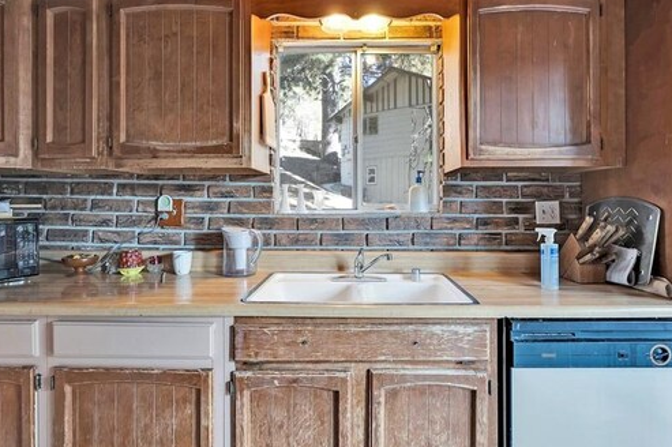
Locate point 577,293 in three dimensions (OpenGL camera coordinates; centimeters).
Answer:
(84, -24, -150)

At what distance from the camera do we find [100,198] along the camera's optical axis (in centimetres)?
209

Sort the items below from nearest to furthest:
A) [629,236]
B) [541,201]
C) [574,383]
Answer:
1. [574,383]
2. [629,236]
3. [541,201]

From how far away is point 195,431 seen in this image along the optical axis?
1.46m

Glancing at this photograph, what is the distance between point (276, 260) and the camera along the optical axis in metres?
2.01

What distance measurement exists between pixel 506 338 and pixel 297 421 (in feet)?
2.33

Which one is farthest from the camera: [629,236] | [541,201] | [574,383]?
[541,201]

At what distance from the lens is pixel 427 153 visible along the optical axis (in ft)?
6.71

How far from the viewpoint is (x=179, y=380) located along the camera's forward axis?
4.76 ft

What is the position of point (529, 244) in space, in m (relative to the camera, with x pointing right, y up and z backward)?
(0.88, -0.09, -1.96)

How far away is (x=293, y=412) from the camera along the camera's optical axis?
1.43 meters

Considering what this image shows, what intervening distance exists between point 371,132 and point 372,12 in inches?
22.2

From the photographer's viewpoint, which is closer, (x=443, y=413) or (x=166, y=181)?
(x=443, y=413)

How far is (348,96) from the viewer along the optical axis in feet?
6.78

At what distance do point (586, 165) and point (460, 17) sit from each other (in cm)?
75

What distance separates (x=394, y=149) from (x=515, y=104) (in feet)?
1.97

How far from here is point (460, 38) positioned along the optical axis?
1.66 metres

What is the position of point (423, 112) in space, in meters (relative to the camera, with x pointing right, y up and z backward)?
(0.42, 0.53, -2.04)

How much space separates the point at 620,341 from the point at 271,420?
112 cm

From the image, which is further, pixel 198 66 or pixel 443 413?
pixel 198 66

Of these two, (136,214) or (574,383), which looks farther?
(136,214)

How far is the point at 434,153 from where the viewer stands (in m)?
2.03

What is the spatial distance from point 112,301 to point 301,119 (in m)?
1.12
